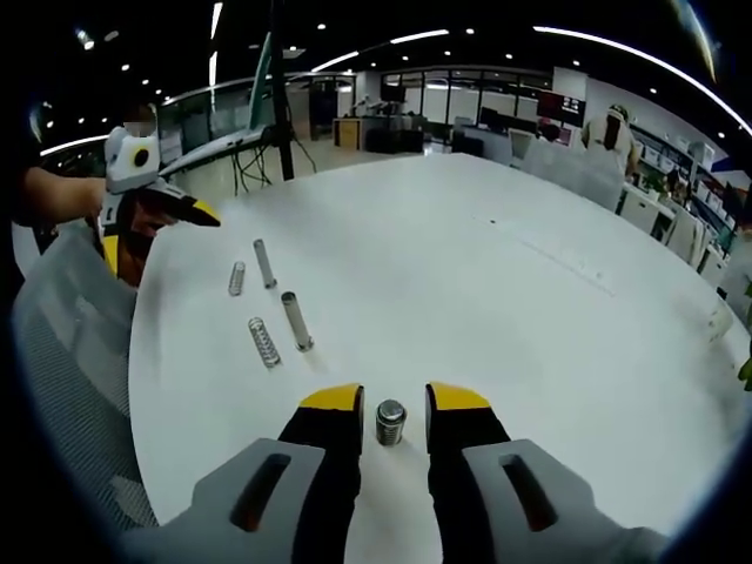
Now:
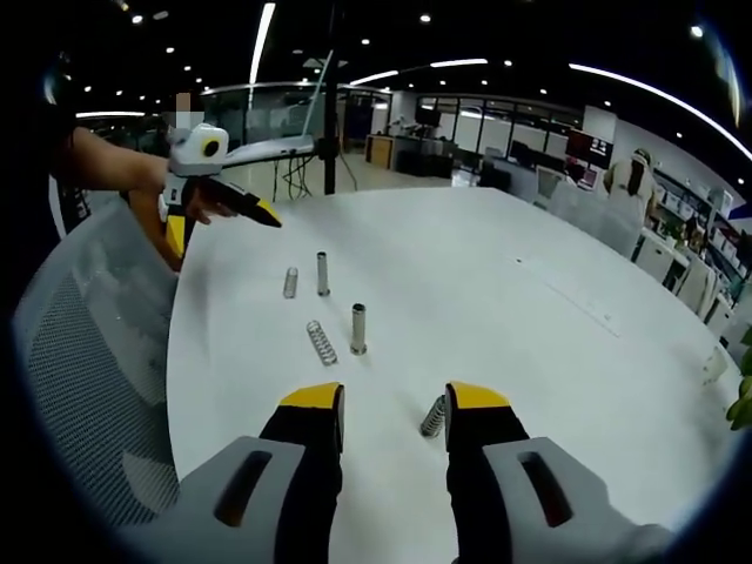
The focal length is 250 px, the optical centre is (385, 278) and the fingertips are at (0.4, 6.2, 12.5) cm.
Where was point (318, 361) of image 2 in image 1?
[260, 362]
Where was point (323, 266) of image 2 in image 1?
[263, 255]
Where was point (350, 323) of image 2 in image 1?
[286, 316]
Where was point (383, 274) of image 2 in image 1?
[346, 255]
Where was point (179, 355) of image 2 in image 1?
[138, 371]
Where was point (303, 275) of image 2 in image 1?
[251, 268]
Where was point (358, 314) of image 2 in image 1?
[289, 304]
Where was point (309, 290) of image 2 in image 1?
[256, 284]
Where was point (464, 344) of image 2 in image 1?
[434, 324]
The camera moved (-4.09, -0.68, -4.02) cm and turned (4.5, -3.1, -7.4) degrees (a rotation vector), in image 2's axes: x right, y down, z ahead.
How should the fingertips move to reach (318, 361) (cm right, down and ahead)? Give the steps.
In image 1: (260, 362)
Lens distortion: too large to triangulate
Estimated depth ≈ 22.9 cm
Right of the camera ≈ -6.6 cm
Down from the camera ≈ 8.1 cm
Offset = (right, down, depth) - fingertips = (-6.6, 8.1, 22.9) - (0.4, 6.2, 12.5) = (-7.0, 1.9, 10.4) cm
Between the fingers? no
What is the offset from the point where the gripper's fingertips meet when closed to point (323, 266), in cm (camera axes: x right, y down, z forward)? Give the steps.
In image 1: (263, 255)
Lens distortion: too large to triangulate
Estimated depth ≈ 28.9 cm
Right of the camera = (x - centre x) × depth / focal length = (323 - 385) × 28.9 / 250 = -7.2 cm
Down from the camera = (y - centre y) × depth / focal length = (266 - 278) × 28.9 / 250 = -1.4 cm
Offset = (right, down, depth) - fingertips = (-7.2, -1.4, 28.9) - (0.4, 6.2, 12.5) = (-7.6, -7.6, 16.4) cm
Between the fingers? no
